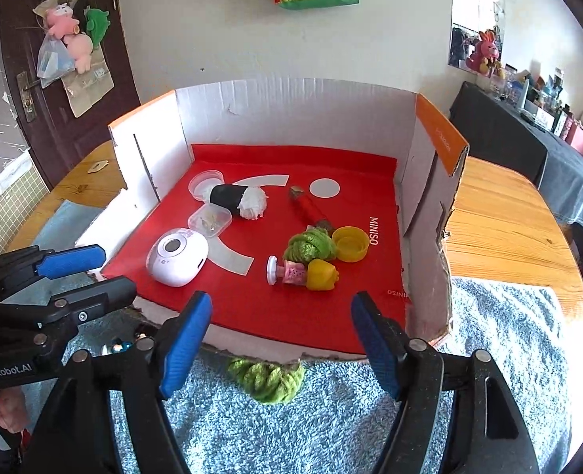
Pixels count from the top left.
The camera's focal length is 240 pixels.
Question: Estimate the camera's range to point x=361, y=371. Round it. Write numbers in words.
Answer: Thirteen centimetres.

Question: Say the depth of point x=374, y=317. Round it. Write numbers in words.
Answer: Nine centimetres.

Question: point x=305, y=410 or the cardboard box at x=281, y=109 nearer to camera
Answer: Point x=305, y=410.

